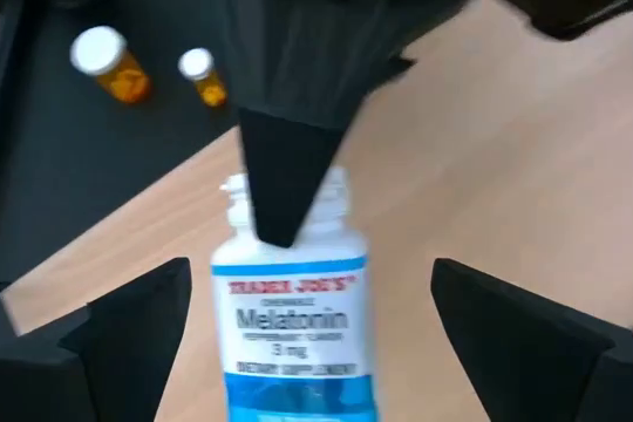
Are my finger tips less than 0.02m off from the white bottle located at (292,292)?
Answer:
yep
